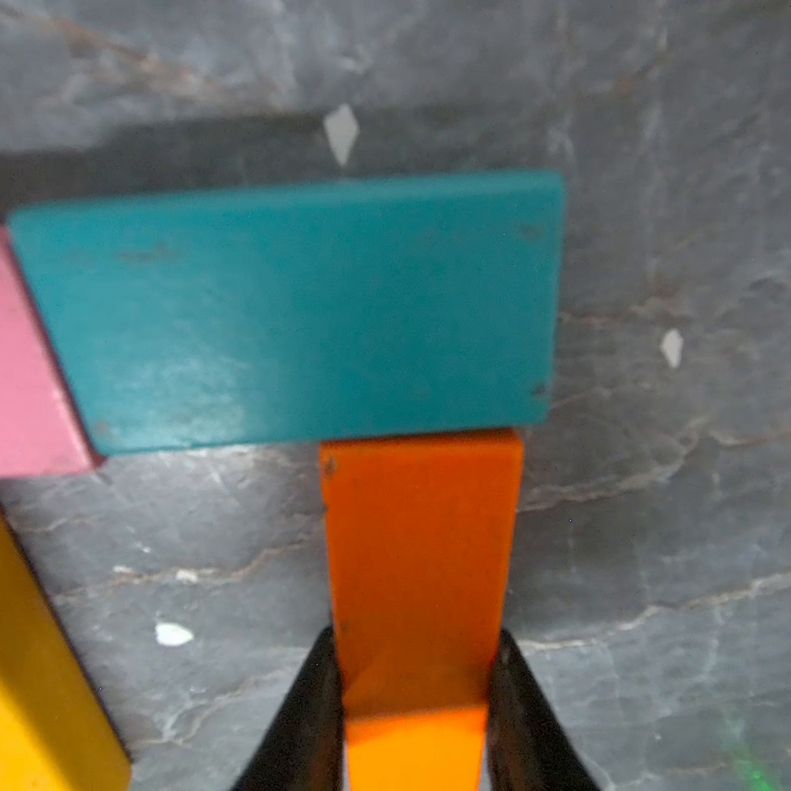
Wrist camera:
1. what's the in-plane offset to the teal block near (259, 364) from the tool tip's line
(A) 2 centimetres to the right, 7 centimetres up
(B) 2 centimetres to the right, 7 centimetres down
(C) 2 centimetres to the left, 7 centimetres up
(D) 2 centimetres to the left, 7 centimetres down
C
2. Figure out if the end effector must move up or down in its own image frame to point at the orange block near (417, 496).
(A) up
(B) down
A
